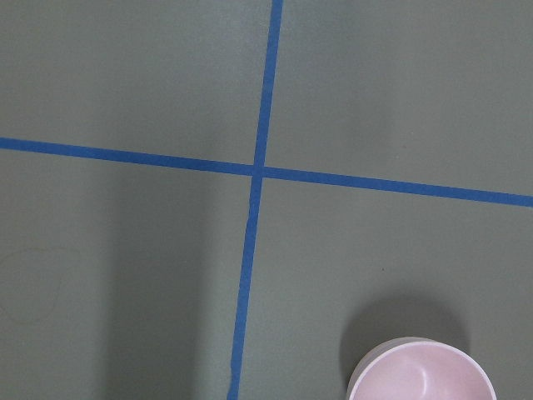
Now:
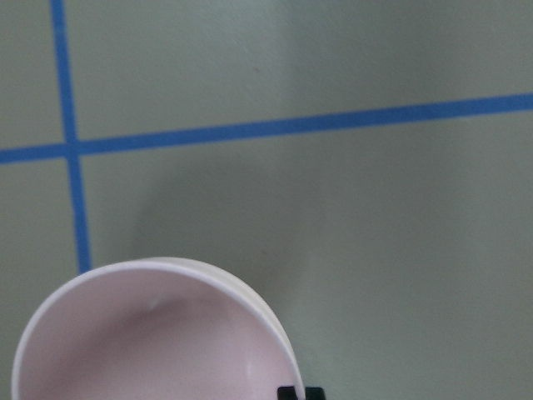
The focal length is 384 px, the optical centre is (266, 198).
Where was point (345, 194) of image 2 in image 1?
[425, 223]
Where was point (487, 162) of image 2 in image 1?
[522, 220]
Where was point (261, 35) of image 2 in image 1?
[390, 95]
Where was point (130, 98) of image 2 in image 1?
[281, 117]
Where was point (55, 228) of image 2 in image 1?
[199, 204]
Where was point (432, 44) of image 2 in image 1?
[504, 132]
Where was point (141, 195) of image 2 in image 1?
[275, 192]
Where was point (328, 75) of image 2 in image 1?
[431, 136]
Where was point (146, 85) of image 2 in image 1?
[296, 110]
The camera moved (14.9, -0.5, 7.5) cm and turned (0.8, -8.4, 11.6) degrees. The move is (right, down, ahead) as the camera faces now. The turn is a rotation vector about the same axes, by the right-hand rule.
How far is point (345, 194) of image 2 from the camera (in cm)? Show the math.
Same point in image 1: (425, 223)
Lens distortion: small
With the camera's turn undone = (425, 223) rotated by (-0.8, 8.4, -11.6) degrees = (498, 189)
Disparity in x = 498 - 345 = 153 px
Pixels from centre = 498 - 266 = 232 px
Depth = (focal length × move right - pixels from centre × move ahead) / disparity = (384 × 14.9 - 232 × 7.5) / 153 = (5721.6 - 1740) / 153 = 3981.6 / 153 = 26.0 cm
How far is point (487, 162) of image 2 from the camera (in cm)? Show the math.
Same point in image 1: (522, 220)
Lens distortion: small
With the camera's turn undone = (522, 220) rotated by (-0.8, 8.4, -11.6) degrees = (612, 164)
Disparity in x = 612 - 487 = 125 px
Pixels from centre = 612 - 266 = 346 px
Depth = (focal length × move right - pixels from centre × move ahead) / disparity = (384 × 14.9 - 346 × 7.5) / 125 = (5721.6 - 2595) / 125 = 3126.6 / 125 = 25.0 cm
